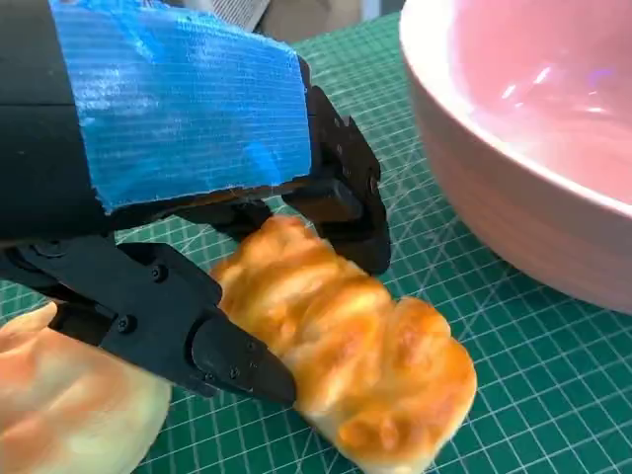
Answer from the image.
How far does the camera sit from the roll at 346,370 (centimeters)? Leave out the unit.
12.5
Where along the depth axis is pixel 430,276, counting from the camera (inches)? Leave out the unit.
7.3
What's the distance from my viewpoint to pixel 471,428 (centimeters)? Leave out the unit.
14.6
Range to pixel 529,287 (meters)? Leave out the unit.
0.175
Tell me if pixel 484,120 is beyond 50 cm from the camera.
no
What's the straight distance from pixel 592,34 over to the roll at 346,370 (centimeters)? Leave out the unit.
21.9
